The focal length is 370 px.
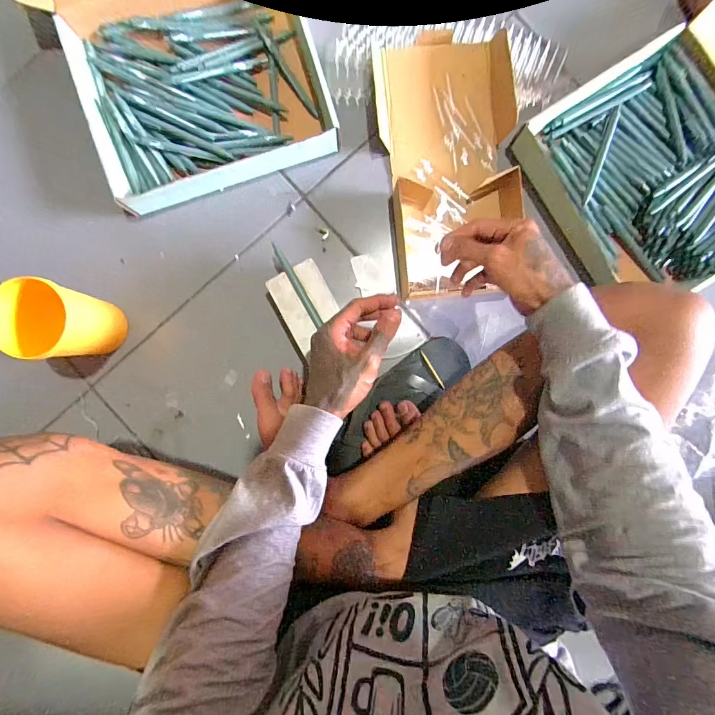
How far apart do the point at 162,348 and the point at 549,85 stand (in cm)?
66.1

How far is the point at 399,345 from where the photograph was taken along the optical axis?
20.54 inches

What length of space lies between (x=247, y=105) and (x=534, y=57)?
408 mm

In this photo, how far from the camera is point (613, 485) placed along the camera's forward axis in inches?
11.78

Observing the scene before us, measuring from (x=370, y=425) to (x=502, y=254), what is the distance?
270mm

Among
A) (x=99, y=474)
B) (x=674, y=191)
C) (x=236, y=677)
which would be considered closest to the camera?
(x=236, y=677)

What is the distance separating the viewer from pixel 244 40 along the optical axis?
49.6cm

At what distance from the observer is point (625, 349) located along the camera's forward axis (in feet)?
1.008

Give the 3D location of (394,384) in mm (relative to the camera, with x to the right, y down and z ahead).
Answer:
(51, 37, 501)

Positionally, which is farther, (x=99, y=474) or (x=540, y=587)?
(x=540, y=587)

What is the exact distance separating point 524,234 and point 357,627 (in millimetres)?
381

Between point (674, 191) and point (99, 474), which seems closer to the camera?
point (99, 474)

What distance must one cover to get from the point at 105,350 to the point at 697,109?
0.840 m

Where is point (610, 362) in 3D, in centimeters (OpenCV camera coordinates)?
(20.9, 0.4, 30.3)

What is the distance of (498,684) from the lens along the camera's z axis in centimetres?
26.0

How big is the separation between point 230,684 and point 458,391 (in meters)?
0.325

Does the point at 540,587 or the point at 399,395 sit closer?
the point at 540,587

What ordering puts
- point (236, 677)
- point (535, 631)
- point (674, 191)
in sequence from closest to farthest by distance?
point (236, 677)
point (535, 631)
point (674, 191)

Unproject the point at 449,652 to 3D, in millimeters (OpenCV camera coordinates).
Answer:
(77, 246, 307)

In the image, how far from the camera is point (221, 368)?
1.716ft

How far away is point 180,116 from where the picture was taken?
48.6 cm

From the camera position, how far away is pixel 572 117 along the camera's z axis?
0.493m

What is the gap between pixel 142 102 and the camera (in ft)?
1.574
